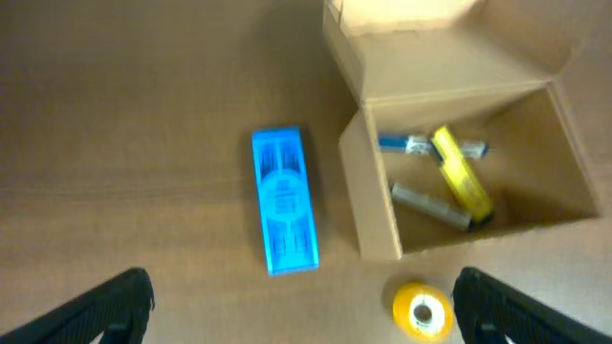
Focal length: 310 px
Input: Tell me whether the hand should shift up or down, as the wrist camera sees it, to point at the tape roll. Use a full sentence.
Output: From the wrist cam's viewpoint, getting the tool on the tape roll means going down.
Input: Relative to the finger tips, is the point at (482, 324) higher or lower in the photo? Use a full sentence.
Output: In the photo, the point at (482, 324) appears lower than the finger tips.
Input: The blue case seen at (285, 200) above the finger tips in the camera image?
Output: Yes.
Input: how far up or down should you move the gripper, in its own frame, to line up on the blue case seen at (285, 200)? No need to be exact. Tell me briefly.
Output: The gripper should go 9 cm down.
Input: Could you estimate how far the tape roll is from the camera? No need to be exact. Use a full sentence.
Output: The distance from the camera to the tape roll is 33 cm.
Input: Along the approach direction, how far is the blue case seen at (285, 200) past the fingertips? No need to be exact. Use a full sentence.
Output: The approach depth from the fingertips to the blue case is about 20 cm.
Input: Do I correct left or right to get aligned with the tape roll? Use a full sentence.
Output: To grasp the tape roll, the jaws have to slide right.
